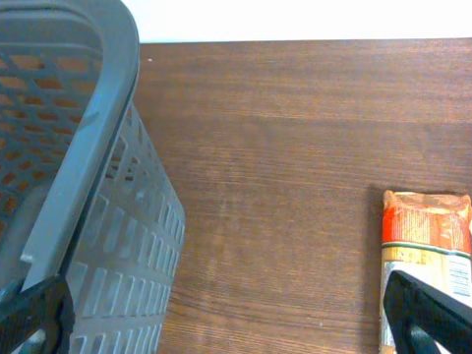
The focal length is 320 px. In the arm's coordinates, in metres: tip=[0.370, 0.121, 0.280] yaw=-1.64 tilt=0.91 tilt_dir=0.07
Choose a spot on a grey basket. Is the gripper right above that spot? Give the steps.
Grey basket: pixel (30, 197)
Going straight down, the gripper lands at: (273, 318)
Error right in the image ≈ -0.322 m
Error up in the image ≈ 0.148 m
Image right, in the arm's axes = (cos(yaw), sin(yaw)) = (cos(-1.64), sin(-1.64)) = (-0.069, -0.998)
Image up, in the arm's axes = (-sin(yaw), cos(yaw)) = (0.998, -0.069)
Move = error right * image right + error up * image up = -0.322 * (-0.069, -0.998) + 0.148 * (0.998, -0.069) = (0.170, 0.311) m
New position = tip + move = (0.370, 0.121) + (0.170, 0.311) = (0.540, 0.432) m
Length of the move = sqrt(0.170^2 + 0.311^2) = 0.354 m
Lined up (within 0.02 m)? 0.354 >= 0.02, so no
